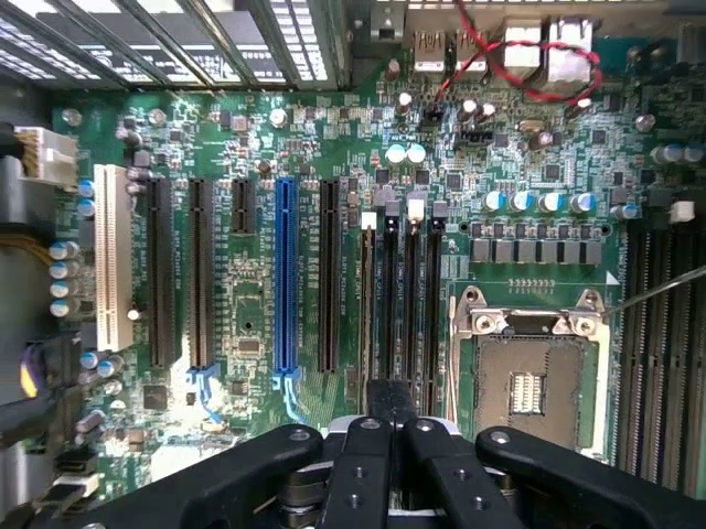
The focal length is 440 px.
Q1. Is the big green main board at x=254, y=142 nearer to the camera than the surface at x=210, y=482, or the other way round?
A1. the surface at x=210, y=482

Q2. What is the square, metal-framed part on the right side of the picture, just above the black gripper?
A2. It is a processor socket.

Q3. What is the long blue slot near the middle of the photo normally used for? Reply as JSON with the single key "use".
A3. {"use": "plugging in an expansion card"}

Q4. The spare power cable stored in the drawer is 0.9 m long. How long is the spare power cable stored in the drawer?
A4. The spare power cable is 0.9 m long.

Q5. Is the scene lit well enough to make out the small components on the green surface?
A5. Yes, the lighting is bright enough to make out the small components.

